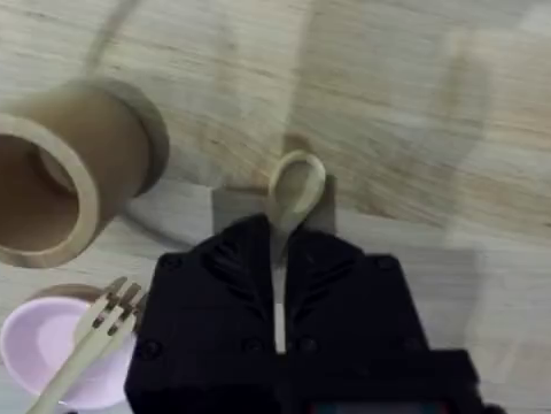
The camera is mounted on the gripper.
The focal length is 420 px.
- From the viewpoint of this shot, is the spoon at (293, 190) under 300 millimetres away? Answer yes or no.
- yes
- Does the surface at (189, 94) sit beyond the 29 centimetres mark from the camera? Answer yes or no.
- no
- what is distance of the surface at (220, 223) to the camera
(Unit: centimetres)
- approximately 20.8 centimetres
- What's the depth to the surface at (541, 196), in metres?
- approximately 0.199 metres
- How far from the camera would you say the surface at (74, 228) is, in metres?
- approximately 0.147 metres
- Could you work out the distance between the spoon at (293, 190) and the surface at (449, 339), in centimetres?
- approximately 12.5 centimetres
